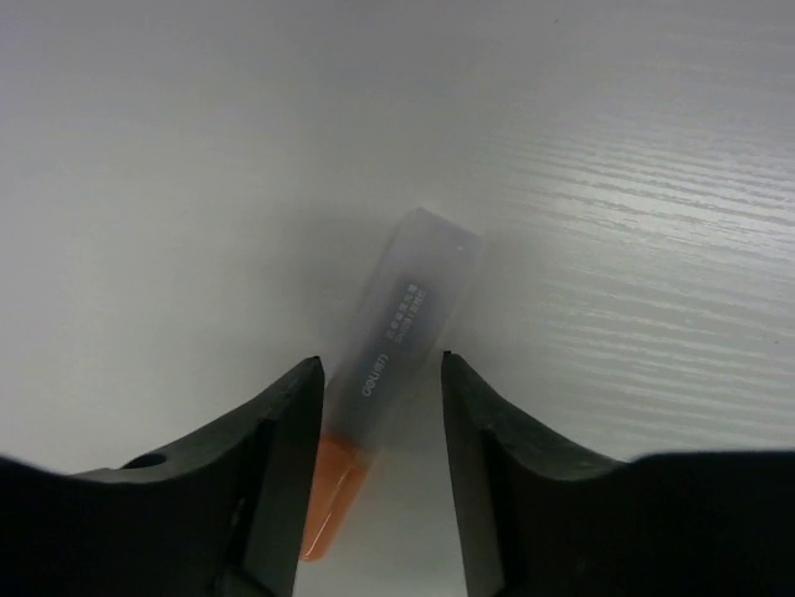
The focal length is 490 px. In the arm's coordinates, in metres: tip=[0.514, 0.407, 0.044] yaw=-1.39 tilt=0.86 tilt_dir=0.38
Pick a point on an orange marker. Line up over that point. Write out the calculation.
Orange marker: at (400, 314)
Where the gripper would land: (382, 365)
Gap right in the image: about 0.006 m
Gap up in the image: about 0.015 m
Image right, in the arm's axes = (cos(yaw), sin(yaw)) = (cos(-1.39), sin(-1.39)) = (0.180, -0.984)
Image up, in the arm's axes = (-sin(yaw), cos(yaw)) = (0.984, 0.180)
Move = gap right * image right + gap up * image up = 0.006 * (0.180, -0.984) + 0.015 * (0.984, 0.180) = (0.016, -0.003) m
Goal = tip + move = (0.514, 0.407) + (0.016, -0.003) = (0.530, 0.404) m
Length of the move = sqrt(0.016^2 + (-0.003)^2) = 0.016 m
Lined up already (within 0.02 m)? 0.016 < 0.02, so yes
